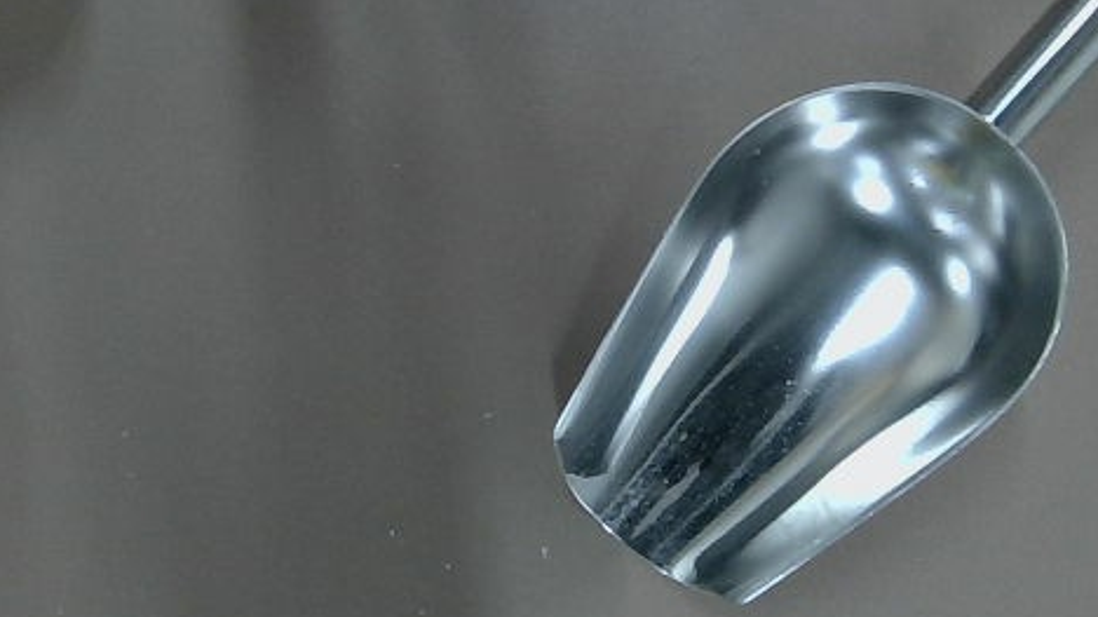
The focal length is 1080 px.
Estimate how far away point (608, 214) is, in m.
0.319
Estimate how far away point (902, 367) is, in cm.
29.1
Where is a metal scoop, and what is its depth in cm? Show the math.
Position in the image: (843, 303)
Edge pixels: (858, 84), (1053, 337)
Span in pixels = sqrt((1053 - 858)**2 + (337 - 84)**2) = 319 px
Actual span ~ 8.1 cm
Distance = focal length * actual span / span in pixels = 1080 * 8.1 / 319 = 27.4 cm
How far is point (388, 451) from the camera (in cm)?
31.6
